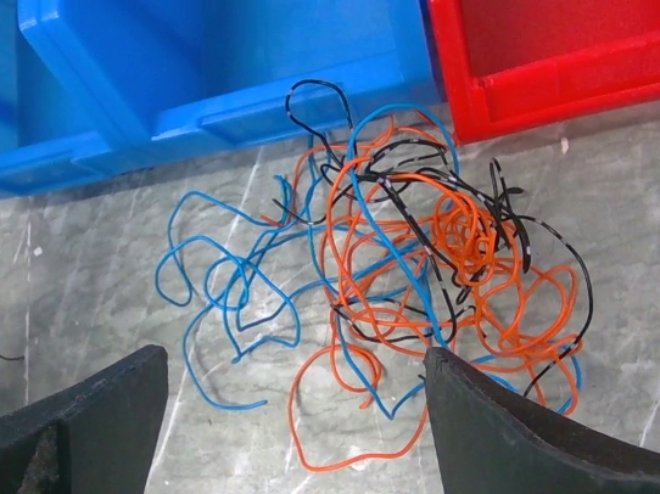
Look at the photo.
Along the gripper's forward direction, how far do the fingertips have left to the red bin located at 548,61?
12.5 centimeters
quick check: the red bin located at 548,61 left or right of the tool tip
right
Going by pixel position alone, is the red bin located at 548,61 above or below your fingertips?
above
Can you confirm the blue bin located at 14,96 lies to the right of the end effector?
no
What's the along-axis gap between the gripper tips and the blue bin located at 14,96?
25.9 centimeters
